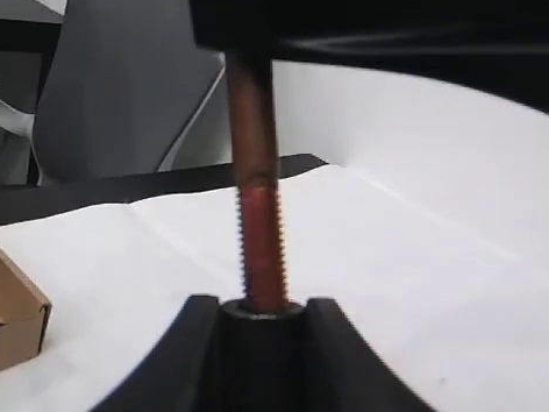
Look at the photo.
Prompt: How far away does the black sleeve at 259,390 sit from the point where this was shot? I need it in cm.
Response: 10.3 cm

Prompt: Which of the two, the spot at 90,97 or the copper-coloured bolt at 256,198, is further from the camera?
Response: the spot at 90,97

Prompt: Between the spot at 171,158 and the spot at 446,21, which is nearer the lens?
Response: the spot at 446,21

